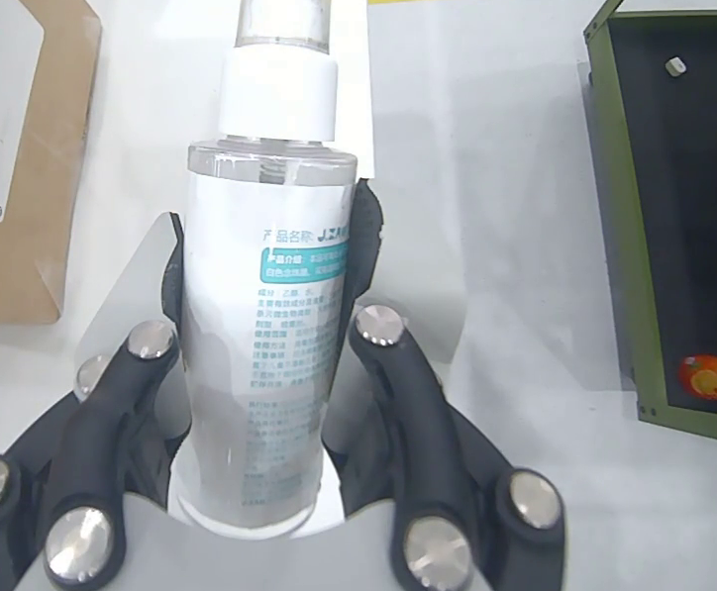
> Give an estimate of the distance between the point at (409, 240) and the point at (251, 293).
[A] 2.2 cm
[B] 3.7 cm
B
> What's the depth of the point at (97, 410) in this frame?
[A] 0.8 cm
[B] 7.2 cm
[C] 3.5 cm
[D] 1.7 cm
B
> Depth of the point at (589, 264) from the viewer?
[A] 58.0 cm
[B] 94.5 cm
B
> Depth of the point at (409, 240) from the viewer?
[A] 22.2 cm
[B] 10.9 cm
B
> For this image, determine the depth of the point at (279, 407).
[A] 4.3 cm
[B] 11.3 cm
[C] 7.0 cm
[D] 2.6 cm
B
> For this photo, is the point at (138, 176) or the point at (583, 512) closer to the camera?
[A] the point at (583, 512)
[B] the point at (138, 176)
B
> What depth would a depth sensor at the camera report for the point at (251, 293)?
[A] 10.2 cm
[B] 19.1 cm
A
> how far between the point at (138, 176) and the point at (97, 410)
[A] 18.8 cm
[B] 41.1 cm
[C] 27.8 cm
[D] 12.7 cm
C
